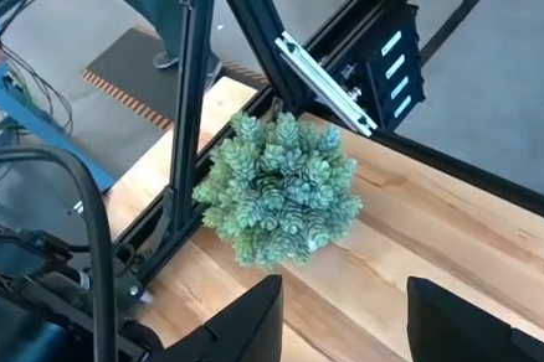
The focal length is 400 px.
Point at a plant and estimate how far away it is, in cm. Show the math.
Pixel: (282, 186)
Endpoints: (245, 264), (314, 125)
Size in pixels = sqrt((314 - 245)**2 + (264 - 125)**2) = 155 px
Real size ~ 13.4 cm
Depth = focal length * real size / size in pixels = 400 * 13.4 / 155 = 34.6 cm
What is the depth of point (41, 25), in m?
2.795
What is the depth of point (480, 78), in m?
1.434
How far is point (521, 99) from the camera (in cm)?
133.5
